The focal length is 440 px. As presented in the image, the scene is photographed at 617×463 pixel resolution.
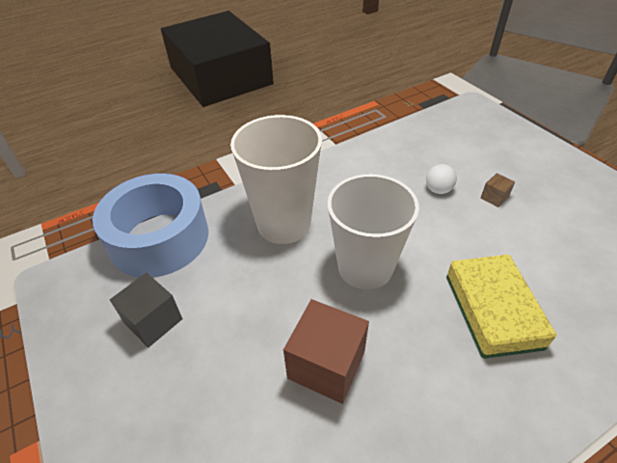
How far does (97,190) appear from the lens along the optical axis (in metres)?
1.898

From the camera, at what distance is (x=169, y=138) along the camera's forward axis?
7.050 ft

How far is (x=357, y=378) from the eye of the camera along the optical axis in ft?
1.239

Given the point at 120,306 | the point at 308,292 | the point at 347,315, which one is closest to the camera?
the point at 347,315

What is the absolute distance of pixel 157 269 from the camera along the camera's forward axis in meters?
0.448

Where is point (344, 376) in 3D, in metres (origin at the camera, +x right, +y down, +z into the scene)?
(0.026, 0.107, 0.326)

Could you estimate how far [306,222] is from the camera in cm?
47.2

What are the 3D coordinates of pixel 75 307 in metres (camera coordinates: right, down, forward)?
(-0.232, 0.075, 0.432)

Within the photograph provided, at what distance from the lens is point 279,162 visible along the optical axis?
48.1cm

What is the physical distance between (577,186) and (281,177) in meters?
0.368

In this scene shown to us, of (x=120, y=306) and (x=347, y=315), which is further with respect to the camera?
(x=120, y=306)

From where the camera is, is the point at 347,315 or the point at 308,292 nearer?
the point at 347,315

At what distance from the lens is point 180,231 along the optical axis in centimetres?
43.4

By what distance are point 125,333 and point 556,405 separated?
37.7cm

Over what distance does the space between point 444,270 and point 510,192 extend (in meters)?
0.141

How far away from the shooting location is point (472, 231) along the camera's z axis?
0.489m

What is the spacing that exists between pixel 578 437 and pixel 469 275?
0.484 ft

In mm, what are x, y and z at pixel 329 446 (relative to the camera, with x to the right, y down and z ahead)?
(16, 165, 341)

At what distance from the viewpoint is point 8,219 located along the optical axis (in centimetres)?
178.9

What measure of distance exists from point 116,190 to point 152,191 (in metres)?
0.038

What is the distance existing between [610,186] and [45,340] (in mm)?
635

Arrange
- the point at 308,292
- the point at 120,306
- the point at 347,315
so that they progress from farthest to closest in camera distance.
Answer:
the point at 308,292 → the point at 120,306 → the point at 347,315
